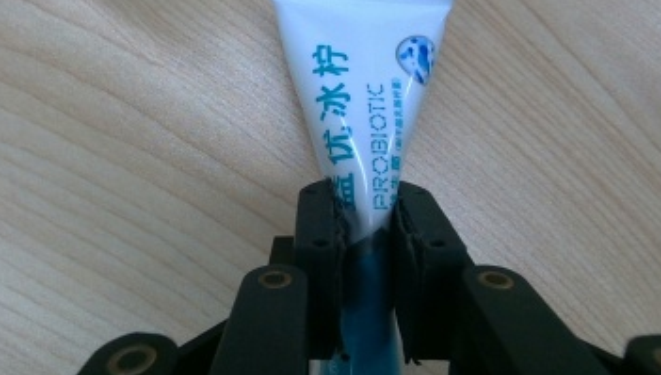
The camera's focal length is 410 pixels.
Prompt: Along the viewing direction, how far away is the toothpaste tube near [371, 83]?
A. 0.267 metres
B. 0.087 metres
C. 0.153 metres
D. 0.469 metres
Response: B

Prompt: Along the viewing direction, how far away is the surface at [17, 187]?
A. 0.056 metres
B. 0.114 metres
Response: B

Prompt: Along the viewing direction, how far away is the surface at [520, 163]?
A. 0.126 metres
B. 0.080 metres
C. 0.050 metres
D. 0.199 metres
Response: A

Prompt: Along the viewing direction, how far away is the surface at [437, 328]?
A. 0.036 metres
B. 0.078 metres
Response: B

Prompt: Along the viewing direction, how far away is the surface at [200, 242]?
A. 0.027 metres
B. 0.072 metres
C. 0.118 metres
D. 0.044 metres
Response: C

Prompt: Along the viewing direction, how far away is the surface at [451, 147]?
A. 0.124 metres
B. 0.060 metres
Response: A

